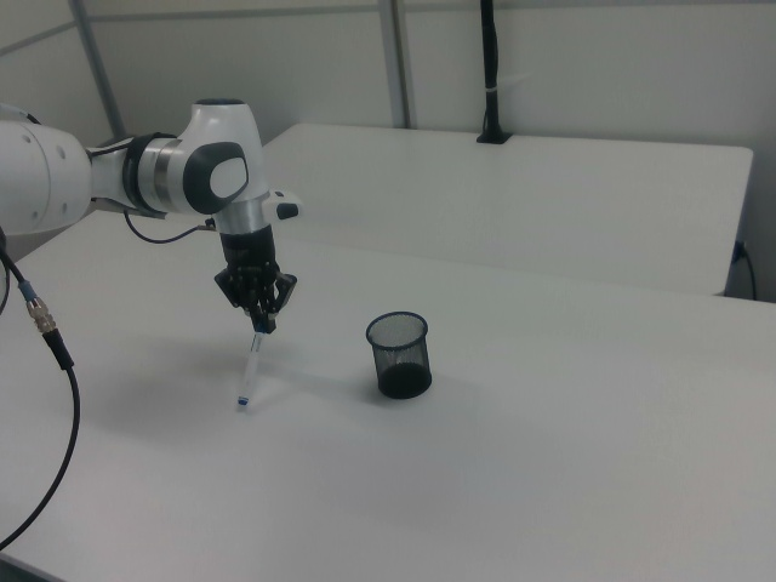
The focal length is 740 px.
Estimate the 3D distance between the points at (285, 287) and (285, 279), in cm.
1.3
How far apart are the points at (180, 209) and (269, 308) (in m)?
0.24
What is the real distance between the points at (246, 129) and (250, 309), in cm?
28.6
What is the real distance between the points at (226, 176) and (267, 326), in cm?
28.3
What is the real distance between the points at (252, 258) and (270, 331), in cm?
13.9
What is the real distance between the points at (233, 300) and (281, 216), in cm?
16.8
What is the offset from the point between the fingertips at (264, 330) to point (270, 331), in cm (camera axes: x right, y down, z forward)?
1.1, 0.1, -1.1
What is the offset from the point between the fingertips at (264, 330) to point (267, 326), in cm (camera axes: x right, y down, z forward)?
0.7, -0.7, -2.0
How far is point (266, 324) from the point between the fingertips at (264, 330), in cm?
2.5
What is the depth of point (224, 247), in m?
1.06
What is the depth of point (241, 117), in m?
0.98
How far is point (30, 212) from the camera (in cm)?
69.7
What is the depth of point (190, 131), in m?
0.94
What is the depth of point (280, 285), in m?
1.08
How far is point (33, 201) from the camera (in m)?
0.69
